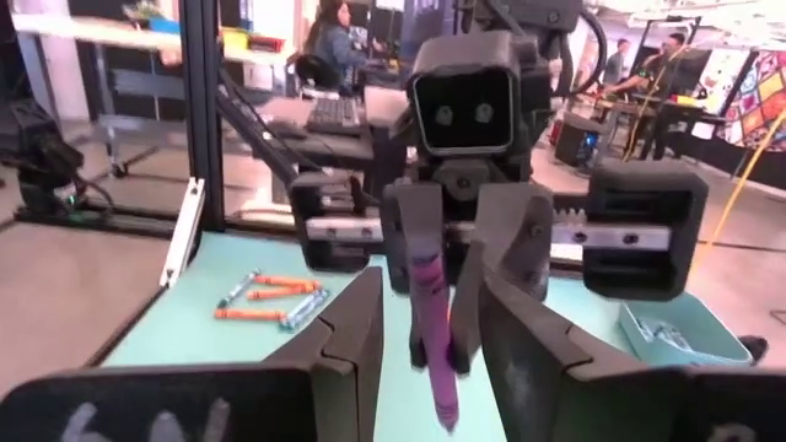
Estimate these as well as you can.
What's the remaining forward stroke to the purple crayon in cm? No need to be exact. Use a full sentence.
The gripper's remaining advance to be level with the purple crayon is 2cm.
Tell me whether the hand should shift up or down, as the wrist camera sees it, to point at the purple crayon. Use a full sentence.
In the camera picture, the jaws need to travel toward the purple crayon by going down.
